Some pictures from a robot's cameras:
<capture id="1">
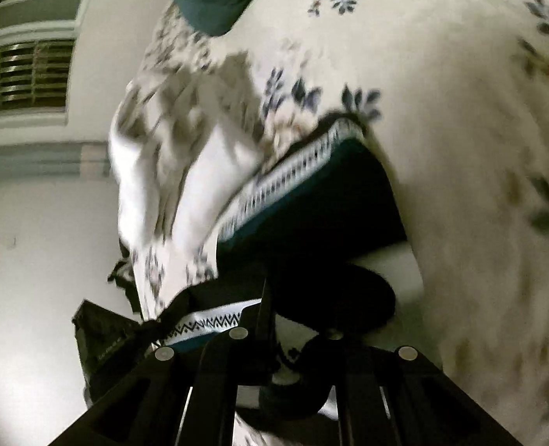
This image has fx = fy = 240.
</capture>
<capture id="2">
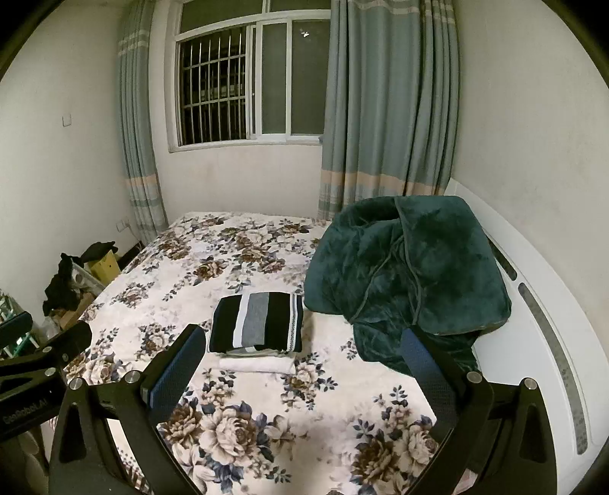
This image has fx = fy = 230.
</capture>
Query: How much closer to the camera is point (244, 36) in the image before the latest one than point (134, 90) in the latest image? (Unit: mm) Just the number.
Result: 876
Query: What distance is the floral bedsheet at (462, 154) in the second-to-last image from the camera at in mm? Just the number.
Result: 122
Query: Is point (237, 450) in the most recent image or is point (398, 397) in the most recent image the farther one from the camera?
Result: point (398, 397) in the most recent image
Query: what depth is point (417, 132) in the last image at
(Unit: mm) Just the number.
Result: 1177
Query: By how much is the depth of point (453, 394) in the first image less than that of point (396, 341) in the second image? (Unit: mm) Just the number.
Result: 679
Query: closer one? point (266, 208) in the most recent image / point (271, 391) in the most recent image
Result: point (271, 391) in the most recent image
